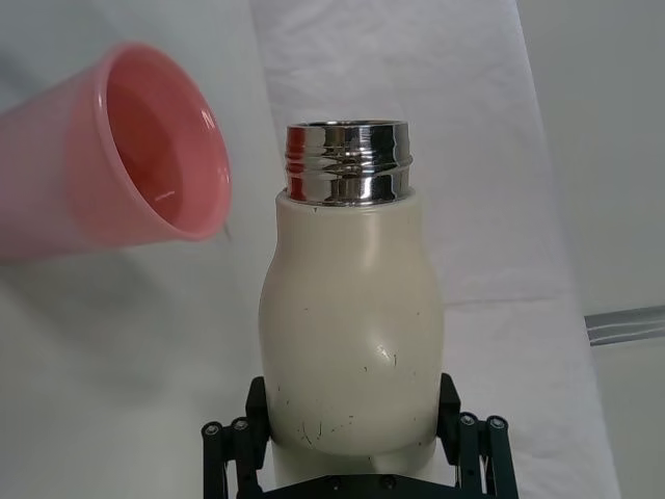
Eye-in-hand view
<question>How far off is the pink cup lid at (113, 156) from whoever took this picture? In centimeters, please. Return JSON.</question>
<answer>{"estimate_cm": 11.6}</answer>
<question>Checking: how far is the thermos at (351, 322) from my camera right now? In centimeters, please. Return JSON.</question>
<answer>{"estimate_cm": 12.1}</answer>
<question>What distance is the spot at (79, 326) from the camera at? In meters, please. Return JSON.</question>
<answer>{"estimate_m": 0.176}</answer>
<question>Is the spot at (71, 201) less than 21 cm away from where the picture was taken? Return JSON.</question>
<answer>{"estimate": true}</answer>
